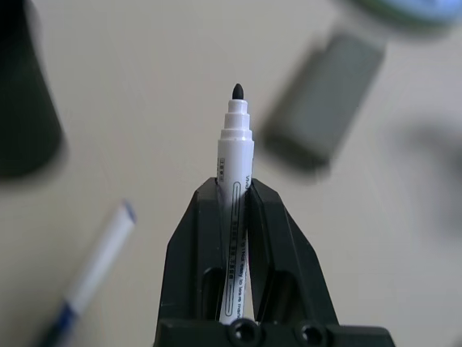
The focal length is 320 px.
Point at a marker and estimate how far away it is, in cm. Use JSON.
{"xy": [83, 289], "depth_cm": 21.0}
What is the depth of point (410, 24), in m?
0.370
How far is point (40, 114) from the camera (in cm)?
19.4
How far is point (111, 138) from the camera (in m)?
0.255
